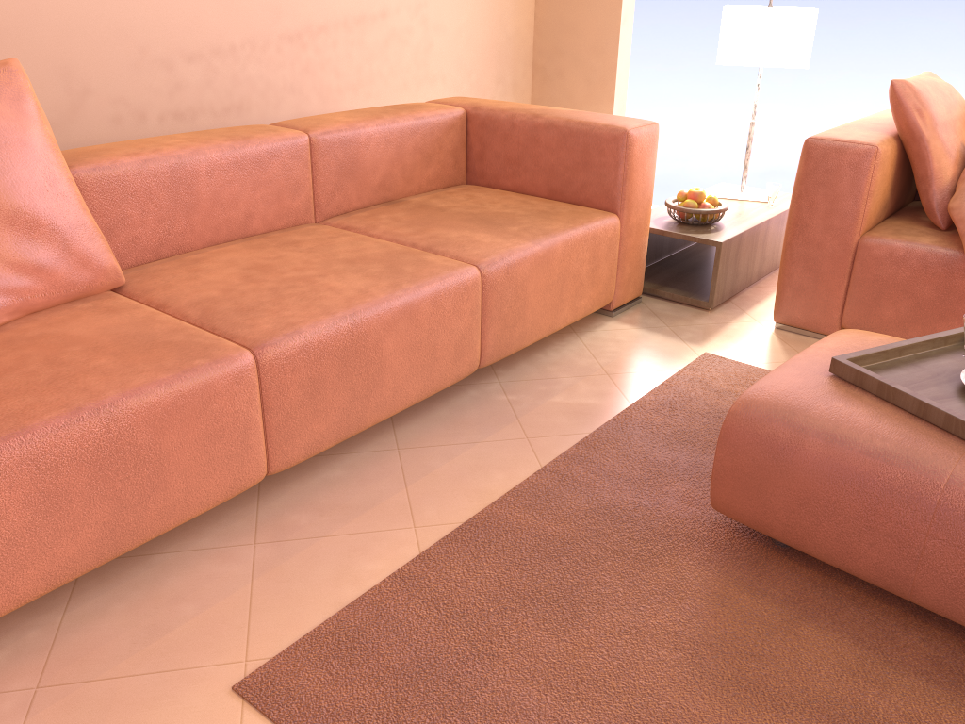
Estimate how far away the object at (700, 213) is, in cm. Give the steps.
Edge pixels: (665, 205), (726, 210)
True size ≈ 23.4 cm
Size in the image = √((726 − 665)² + (210 − 205)²) = 61 px
Focal length ≈ 840 px
Depth = focal length × true size / size in the image = 840 × 23.4 / 61 = 322.2 cm
